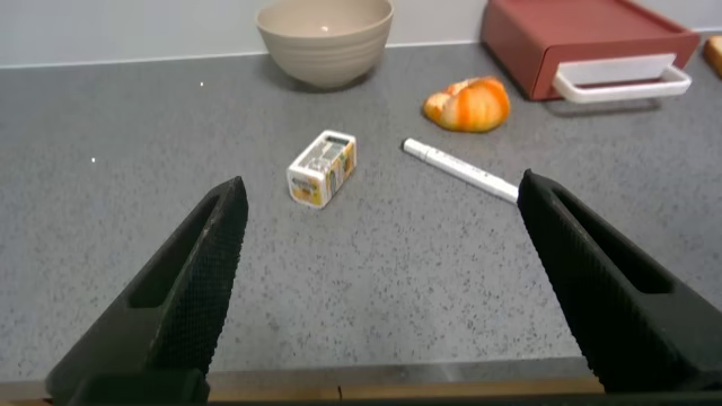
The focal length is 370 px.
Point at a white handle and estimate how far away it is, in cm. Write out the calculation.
Location: (602, 71)
Endpoints: (553, 84), (685, 73)
Apparent size = √((685 - 553)² + (84 - 73)²) = 132 px
Actual size ≈ 15.6 cm
Depth = focal length × actual size / apparent size = 370 × 15.6 / 132 = 43.7 cm
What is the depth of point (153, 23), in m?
0.632
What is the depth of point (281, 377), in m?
0.261
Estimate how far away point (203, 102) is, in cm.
54.8
